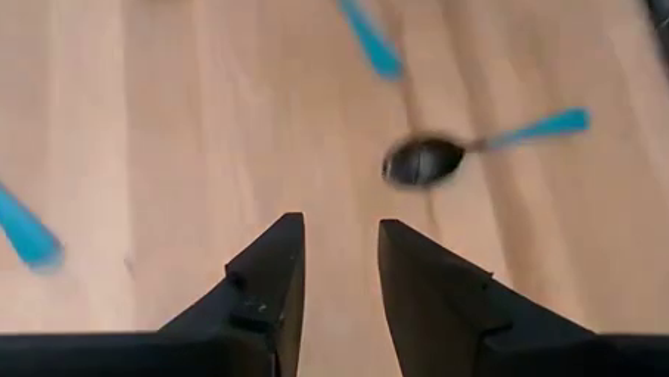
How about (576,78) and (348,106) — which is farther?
(576,78)

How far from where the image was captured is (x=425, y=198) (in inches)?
12.69

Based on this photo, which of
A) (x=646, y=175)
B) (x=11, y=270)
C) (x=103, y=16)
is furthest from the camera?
(x=646, y=175)

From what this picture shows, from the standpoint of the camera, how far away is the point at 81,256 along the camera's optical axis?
0.266 m

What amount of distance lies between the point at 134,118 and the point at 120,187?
46 millimetres

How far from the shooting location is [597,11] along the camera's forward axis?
0.401 meters

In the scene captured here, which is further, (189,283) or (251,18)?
(251,18)

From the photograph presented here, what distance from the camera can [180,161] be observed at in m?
0.293

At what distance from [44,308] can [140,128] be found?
116 millimetres

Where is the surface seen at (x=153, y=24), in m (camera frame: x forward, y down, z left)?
(0.312, -0.112, 0.123)

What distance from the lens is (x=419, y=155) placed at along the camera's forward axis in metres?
0.323

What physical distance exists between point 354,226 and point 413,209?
4.2 cm

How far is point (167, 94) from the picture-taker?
0.990 ft

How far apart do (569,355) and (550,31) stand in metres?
0.396

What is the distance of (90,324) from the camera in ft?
0.849

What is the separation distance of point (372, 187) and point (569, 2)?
242 millimetres

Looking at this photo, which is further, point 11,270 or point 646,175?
point 646,175

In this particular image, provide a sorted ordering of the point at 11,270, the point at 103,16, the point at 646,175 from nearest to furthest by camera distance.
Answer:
the point at 11,270
the point at 103,16
the point at 646,175

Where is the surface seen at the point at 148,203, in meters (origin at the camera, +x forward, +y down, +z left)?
(0.282, 0.009, 0.113)

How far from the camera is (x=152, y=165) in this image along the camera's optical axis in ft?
0.945

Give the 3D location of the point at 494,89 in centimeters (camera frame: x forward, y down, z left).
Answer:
(35.8, -7.4, -11.8)

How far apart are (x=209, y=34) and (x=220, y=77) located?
0.110 feet

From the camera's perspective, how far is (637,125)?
37.7 cm
